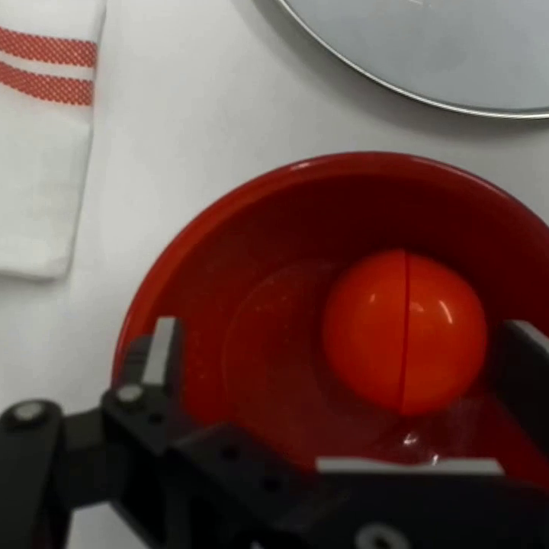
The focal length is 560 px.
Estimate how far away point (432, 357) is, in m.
0.189
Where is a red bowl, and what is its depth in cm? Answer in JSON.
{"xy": [243, 273], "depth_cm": 22.0}
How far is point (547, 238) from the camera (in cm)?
17.3
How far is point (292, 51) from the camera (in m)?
0.225
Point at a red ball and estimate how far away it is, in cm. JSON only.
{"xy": [406, 332], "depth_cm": 19.0}
